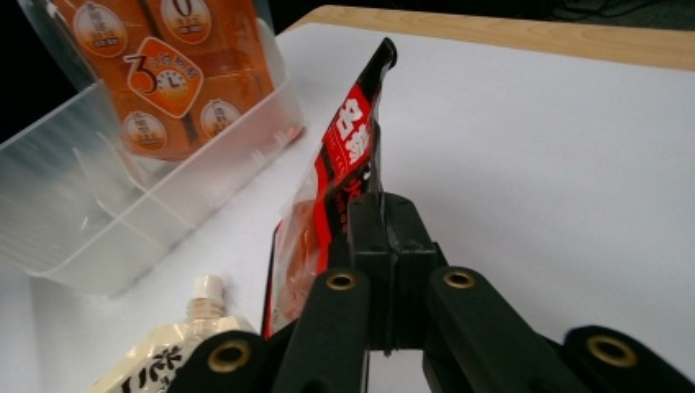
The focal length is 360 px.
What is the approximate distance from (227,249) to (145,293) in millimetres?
67

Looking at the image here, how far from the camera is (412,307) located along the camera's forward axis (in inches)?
3.16

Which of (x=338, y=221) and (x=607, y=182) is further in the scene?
(x=607, y=182)

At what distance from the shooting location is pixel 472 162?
22.9cm

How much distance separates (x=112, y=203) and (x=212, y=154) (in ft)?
0.533

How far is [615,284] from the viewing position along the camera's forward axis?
0.156m

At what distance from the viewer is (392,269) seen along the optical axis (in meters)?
0.079

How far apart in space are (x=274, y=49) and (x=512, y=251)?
21.9 cm

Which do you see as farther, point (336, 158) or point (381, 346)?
point (336, 158)

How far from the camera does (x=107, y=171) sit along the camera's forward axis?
335 millimetres

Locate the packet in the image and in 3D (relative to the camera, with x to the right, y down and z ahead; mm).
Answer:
(345,154), at (-1, -16, 137)

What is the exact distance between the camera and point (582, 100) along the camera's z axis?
0.231 meters

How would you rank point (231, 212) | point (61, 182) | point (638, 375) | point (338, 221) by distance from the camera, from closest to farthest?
point (638, 375) < point (338, 221) < point (231, 212) < point (61, 182)

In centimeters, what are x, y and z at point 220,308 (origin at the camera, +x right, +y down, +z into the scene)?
(-7.6, 6.7, 21.3)

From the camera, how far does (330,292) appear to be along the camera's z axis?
2.63 inches

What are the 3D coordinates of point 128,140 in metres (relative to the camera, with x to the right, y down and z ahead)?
(-0.186, -0.048, 0.302)

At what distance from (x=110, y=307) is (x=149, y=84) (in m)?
0.171

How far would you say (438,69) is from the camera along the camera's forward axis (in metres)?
0.310
